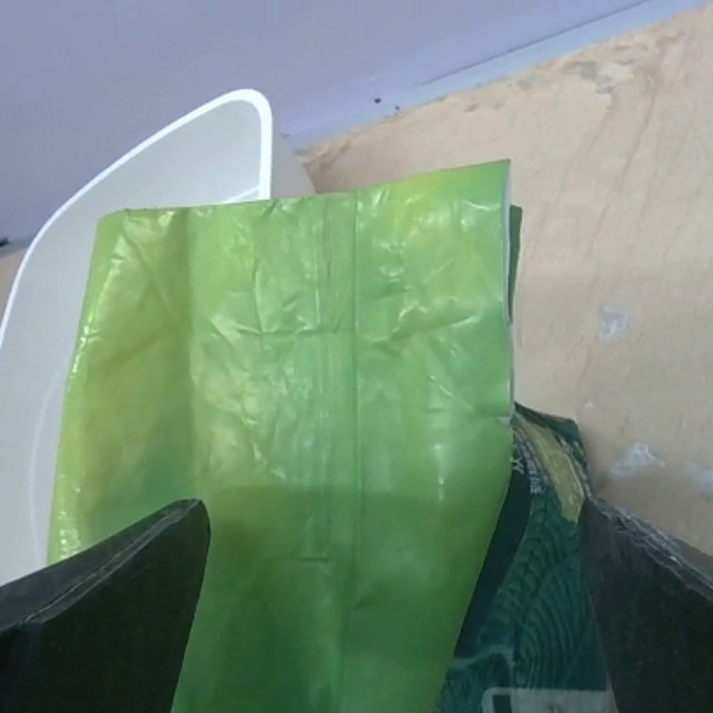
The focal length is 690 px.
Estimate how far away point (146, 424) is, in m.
0.162
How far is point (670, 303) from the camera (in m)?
0.310
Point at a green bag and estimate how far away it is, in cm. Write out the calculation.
Pixel: (295, 360)
Endpoints: (58, 465), (508, 465)
Size in pixels = 508 - 58 = 450 px
Actual size: about 10.2 cm
Depth = focal length * actual size / size in pixels = 690 * 10.2 / 450 = 15.6 cm
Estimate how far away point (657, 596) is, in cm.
10.4
